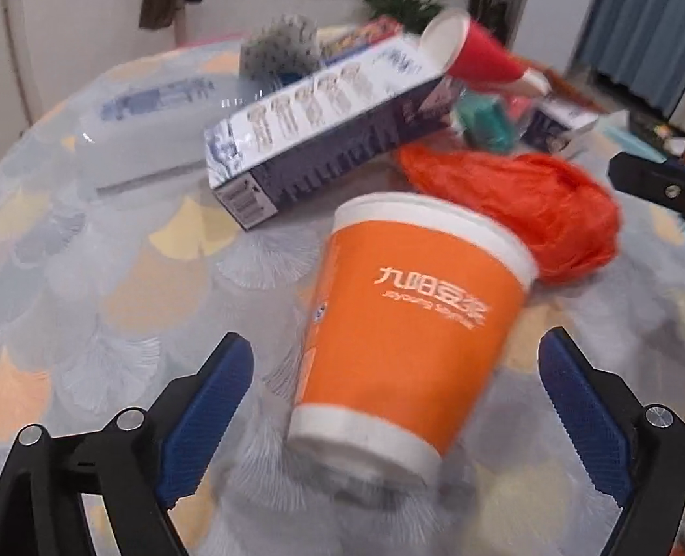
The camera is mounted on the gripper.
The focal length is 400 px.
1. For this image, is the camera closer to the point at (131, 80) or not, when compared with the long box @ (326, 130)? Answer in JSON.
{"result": false}
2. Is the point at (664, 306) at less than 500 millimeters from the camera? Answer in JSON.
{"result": true}
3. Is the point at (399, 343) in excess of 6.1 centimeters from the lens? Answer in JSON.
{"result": true}
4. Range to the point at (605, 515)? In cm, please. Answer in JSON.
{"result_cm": 13.1}
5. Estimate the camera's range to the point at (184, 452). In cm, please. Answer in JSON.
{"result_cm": 7.5}
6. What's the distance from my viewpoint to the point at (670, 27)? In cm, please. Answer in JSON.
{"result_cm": 158.7}
